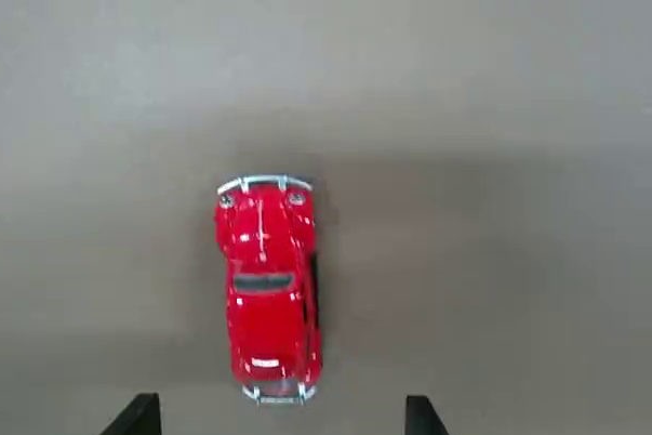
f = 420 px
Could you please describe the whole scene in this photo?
A shiny red toy car with silver bumpers is seen from above on a plain greyish-brown surface, with soft shadows around it. The dark tips of two gripper fingers show at the bottom edge of the picture.
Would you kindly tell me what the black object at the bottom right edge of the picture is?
A gripper fingertip
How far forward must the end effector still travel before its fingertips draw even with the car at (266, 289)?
approximately 1.2 inches
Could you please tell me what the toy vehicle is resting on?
A plain greyish-brown surface
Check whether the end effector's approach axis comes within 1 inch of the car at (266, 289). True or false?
false
